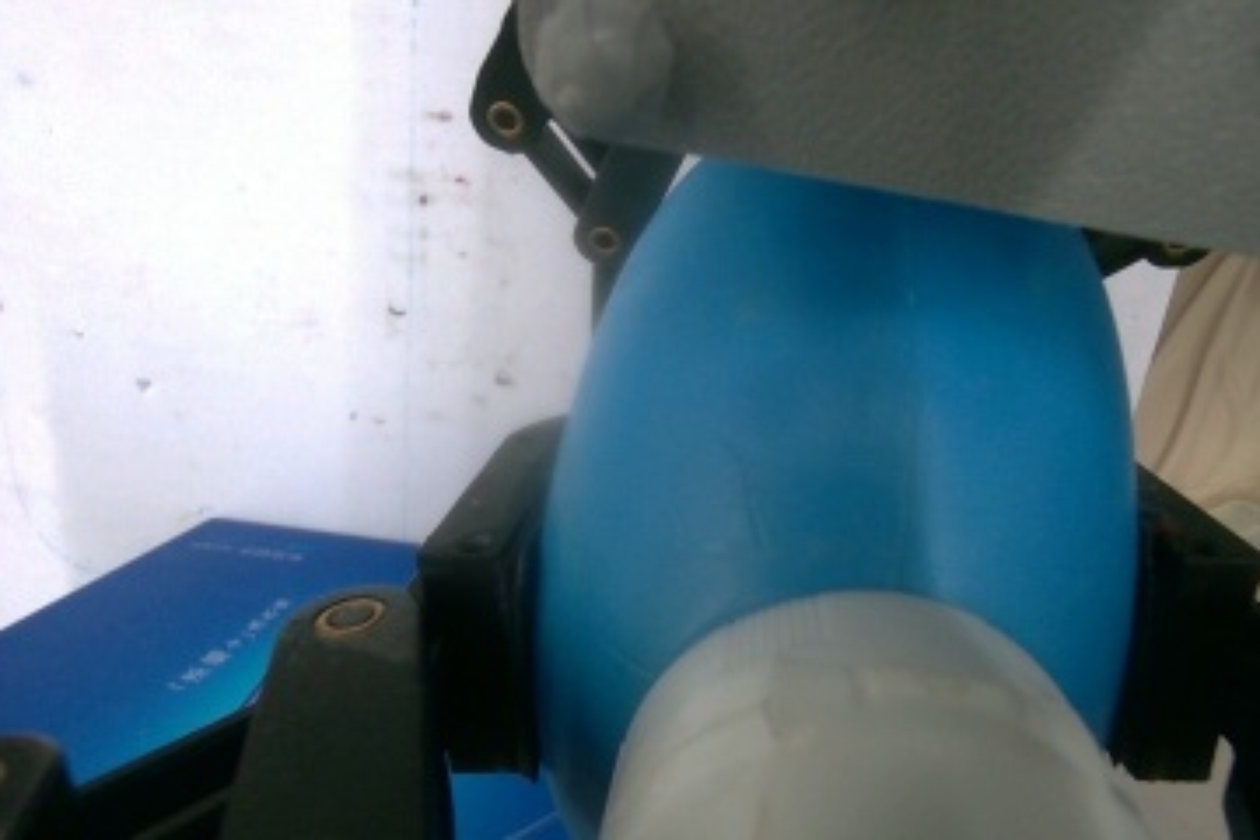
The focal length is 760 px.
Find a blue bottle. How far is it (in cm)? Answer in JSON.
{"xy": [848, 428], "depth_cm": 6.7}
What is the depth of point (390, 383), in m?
0.317
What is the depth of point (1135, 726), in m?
0.078
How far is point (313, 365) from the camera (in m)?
0.316
